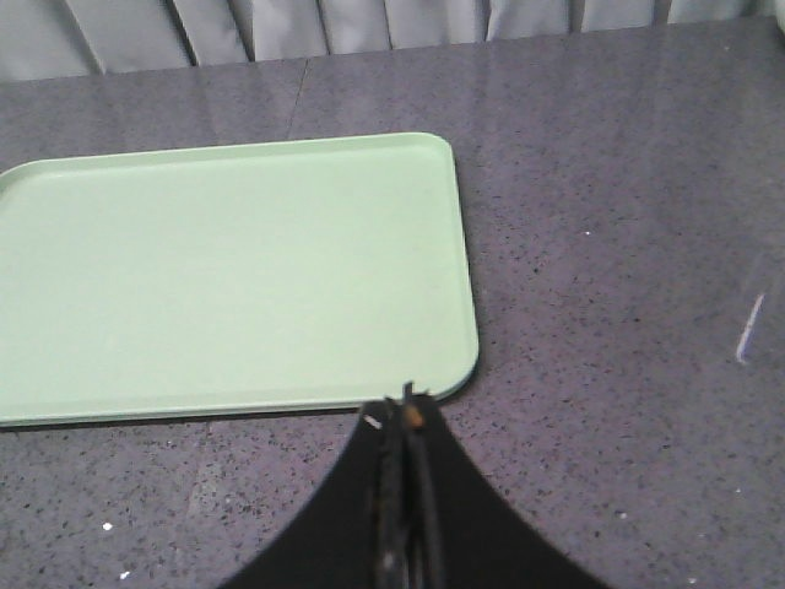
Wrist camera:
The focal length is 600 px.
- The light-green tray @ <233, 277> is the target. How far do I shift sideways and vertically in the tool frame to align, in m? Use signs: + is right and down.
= -0.107, 0.067
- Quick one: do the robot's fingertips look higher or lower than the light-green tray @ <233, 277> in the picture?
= lower
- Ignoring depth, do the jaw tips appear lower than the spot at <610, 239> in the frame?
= yes
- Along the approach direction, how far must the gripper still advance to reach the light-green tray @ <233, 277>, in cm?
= 27.5
